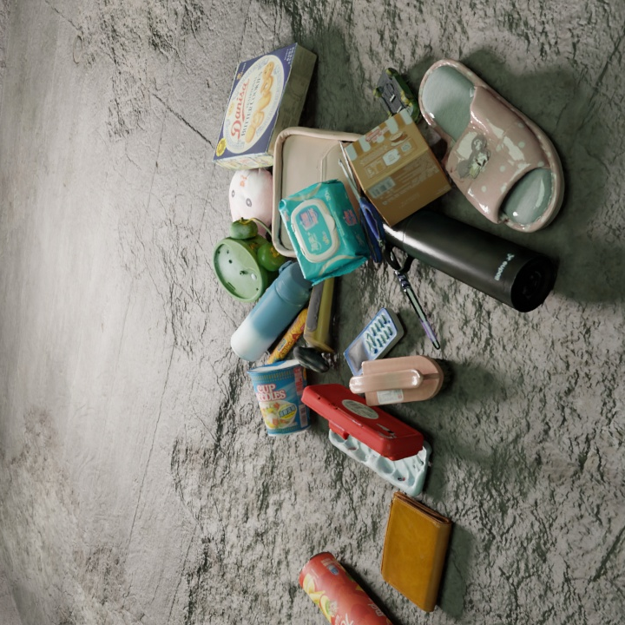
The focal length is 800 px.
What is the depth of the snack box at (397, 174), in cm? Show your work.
Endpoints: (374, 128), (420, 209)
True span ≈ 11.7 cm
Apparent span = √((420 − 374)² + (209 − 128)²) = 93 px
Depth = focal length × true span / apparent span = 800 × 11.7 / 93 = 100.6 cm
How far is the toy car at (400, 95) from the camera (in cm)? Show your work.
Endpoints: (381, 74), (418, 121)
True span ≈ 8.0 cm
Apparent span = √((418 − 381)² + (121 − 74)²) = 60 px
Depth = focal length × true span / apparent span = 800 × 8.0 / 60 = 106.7 cm
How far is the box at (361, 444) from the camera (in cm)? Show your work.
Endpoints: (302, 392), (427, 473)
True span ≈ 20.8 cm
Apparent span = √((427 − 302)² + (473 − 392)²) = 149 px
Depth = focal length × true span / apparent span = 800 × 20.8 / 149 = 111.7 cm
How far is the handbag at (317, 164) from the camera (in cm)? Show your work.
Endpoints: (294, 126), (294, 257)
True span ≈ 18.7 cm
Apparent span = 257 − 126 = 131 px
Depth = focal length × true span / apparent span = 800 × 18.7 / 131 = 114.2 cm
